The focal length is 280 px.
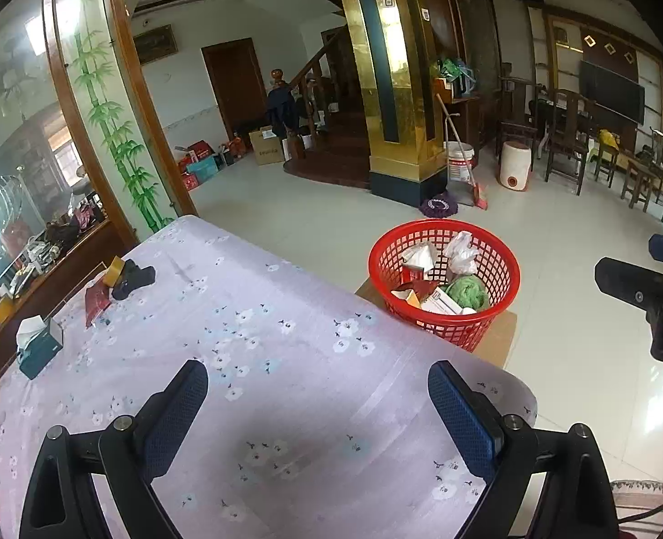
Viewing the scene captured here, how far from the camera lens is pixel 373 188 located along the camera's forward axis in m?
2.198

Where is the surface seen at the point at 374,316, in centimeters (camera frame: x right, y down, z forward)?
(5.2, 5.6, 33.0)

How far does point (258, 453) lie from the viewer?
8.90 inches

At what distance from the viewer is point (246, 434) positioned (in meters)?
0.245

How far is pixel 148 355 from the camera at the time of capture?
348mm

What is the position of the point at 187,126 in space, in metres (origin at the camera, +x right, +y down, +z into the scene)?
(-2.237, -2.302, 3.589)

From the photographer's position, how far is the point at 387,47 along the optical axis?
135.1 centimetres

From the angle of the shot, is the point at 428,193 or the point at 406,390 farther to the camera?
the point at 428,193

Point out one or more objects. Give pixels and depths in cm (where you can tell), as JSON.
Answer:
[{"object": "red packet", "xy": [96, 302], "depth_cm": 46.1}, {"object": "tape roll", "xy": [116, 268], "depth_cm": 51.7}, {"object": "red mesh basket", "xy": [466, 332]}, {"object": "tissue box", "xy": [41, 345]}, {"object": "lilac floral tablecloth", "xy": [230, 345], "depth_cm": 33.9}]

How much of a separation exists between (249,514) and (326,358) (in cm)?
19.1

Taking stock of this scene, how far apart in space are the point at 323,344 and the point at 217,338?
0.502 feet

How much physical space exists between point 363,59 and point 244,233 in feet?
5.343

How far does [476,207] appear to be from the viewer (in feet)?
6.214

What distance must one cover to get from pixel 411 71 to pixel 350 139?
1280 millimetres

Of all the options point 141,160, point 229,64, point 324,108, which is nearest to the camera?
point 141,160

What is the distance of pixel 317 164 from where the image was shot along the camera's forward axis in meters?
2.818

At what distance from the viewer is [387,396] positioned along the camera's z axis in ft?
0.820

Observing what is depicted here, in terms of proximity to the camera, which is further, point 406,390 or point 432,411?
point 406,390
